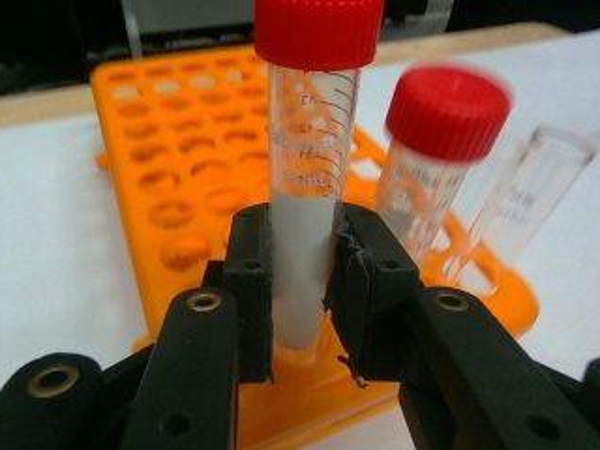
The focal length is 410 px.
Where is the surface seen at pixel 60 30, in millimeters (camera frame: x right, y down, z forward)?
(-807, -656, 1301)

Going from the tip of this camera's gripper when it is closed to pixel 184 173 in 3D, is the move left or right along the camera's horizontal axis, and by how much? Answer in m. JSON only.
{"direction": "left", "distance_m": 0.051}

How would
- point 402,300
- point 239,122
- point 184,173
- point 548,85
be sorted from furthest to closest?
point 548,85
point 239,122
point 184,173
point 402,300

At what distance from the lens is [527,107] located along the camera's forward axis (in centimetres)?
35.5

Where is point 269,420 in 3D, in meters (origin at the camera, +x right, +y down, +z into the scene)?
(-0.008, 0.049, 0.101)

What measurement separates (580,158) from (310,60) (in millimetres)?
87

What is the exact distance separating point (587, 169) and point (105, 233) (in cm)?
31.2

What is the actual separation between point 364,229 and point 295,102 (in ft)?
0.101

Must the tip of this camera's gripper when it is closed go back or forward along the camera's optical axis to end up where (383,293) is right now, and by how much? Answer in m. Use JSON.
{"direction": "back", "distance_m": 0.043}

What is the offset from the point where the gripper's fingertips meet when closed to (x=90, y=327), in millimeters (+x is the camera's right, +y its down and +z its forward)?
(-91, 37, 56)

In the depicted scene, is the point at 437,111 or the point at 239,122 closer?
the point at 437,111

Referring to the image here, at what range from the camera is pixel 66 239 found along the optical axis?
20.5 centimetres

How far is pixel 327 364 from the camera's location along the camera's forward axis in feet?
0.336

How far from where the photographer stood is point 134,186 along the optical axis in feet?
0.545

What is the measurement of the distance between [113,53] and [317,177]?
6.919 feet

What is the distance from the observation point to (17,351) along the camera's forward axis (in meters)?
0.158

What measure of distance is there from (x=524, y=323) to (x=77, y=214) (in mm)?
217

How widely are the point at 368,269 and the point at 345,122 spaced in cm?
2.5

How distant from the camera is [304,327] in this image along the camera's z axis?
3.79 inches

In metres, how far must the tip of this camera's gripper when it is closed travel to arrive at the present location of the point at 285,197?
0.041

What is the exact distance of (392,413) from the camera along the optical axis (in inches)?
6.15

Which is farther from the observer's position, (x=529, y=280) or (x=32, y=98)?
(x=32, y=98)

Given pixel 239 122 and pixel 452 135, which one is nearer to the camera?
pixel 452 135

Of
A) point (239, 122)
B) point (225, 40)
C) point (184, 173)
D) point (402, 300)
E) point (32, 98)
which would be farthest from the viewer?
point (225, 40)

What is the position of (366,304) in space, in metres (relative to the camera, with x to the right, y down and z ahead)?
(0.011, 0.014, 0.072)

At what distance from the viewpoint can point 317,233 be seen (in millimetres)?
78

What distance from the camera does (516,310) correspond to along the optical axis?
14.0 centimetres
